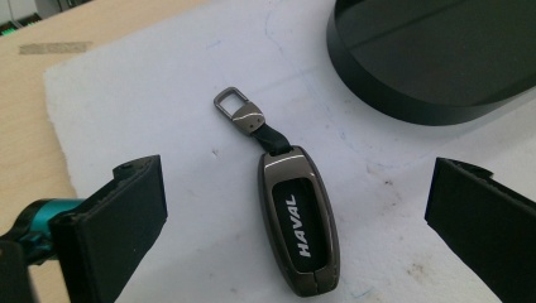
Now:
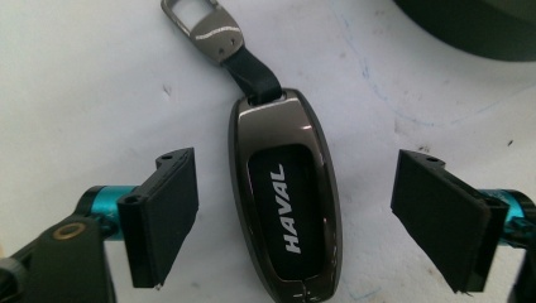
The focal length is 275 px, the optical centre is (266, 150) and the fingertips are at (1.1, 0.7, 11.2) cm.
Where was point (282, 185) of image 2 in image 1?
[294, 208]
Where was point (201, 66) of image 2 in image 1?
[237, 137]
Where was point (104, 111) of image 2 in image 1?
[173, 167]
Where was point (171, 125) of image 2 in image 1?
[218, 174]
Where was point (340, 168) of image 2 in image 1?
[333, 198]
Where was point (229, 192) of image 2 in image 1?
[258, 216]
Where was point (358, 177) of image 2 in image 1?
[346, 204]
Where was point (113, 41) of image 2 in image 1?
[181, 124]
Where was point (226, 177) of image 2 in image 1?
[256, 206]
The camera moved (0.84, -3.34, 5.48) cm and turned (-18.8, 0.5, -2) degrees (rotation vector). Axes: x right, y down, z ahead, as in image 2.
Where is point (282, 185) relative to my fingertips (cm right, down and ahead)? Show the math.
In image 1: (294, 208)
Lens distortion: small
Without the rotation = (294, 208) rotated by (18.8, -0.5, 2) degrees = (291, 118)
Shift in y = 118 − 185 = -67 px
Pixels from centre = 118 − 150 = -32 px
Depth = (focal length × move down − pixels from centre × move ahead) ÷ shift = (275 × (-3.34) − (-32) × 5.48) ÷ (-67) = (-918.5 − (-175.36)) ÷ (-67) = -743.14 ÷ (-67) = 11.1 cm
Right of the camera = (x − centre x) × depth ÷ focal length = (282 − 266) × 11.1 ÷ 275 = 0.6 cm
Down from the camera = (y − centre y) × depth ÷ focal length = (185 − 150) × 11.1 ÷ 275 = 1.4 cm
From the fingertips = (right, down, depth) − fingertips = (0.6, 1.4, 11.1) − (1.1, 0.7, 11.2) = (-0.5, 0.7, -0.1) cm
Between the fingers? yes
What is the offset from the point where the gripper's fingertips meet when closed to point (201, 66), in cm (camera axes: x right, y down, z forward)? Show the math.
In image 1: (237, 137)
Lens distortion: small
Without the rotation = (237, 137) rotated by (18.8, -0.5, 2) degrees = (234, 40)
Shift in x = 234 − 201 = 33 px
Pixels from centre = 234 − 266 = -32 px
Depth = (focal length × move right − pixels from centre × move ahead) ÷ shift = (275 × 0.84 − (-32) × 5.48) ÷ 33 = (231 − (-175.36)) ÷ 33 = 406.36 ÷ 33 = 12.3 cm
Right of the camera = (x − centre x) × depth ÷ focal length = (201 − 266) × 12.3 ÷ 275 = -2.9 cm
Down from the camera = (y − centre y) × depth ÷ focal length = (66 − 150) × 12.3 ÷ 275 = -3.8 cm
From the fingertips = (right, down, depth) − fingertips = (-2.9, -3.8, 12.3) − (1.1, 0.7, 11.2) = (-4.0, -4.5, 1.1) cm
Between the fingers? no
